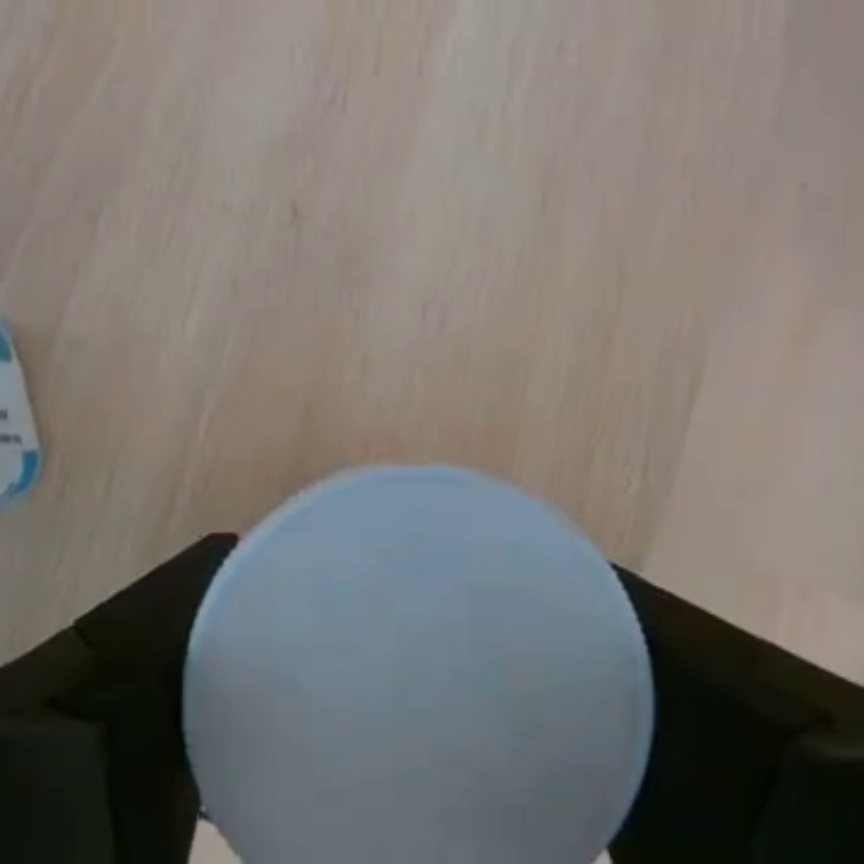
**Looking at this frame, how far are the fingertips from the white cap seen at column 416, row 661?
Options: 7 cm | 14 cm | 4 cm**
4 cm

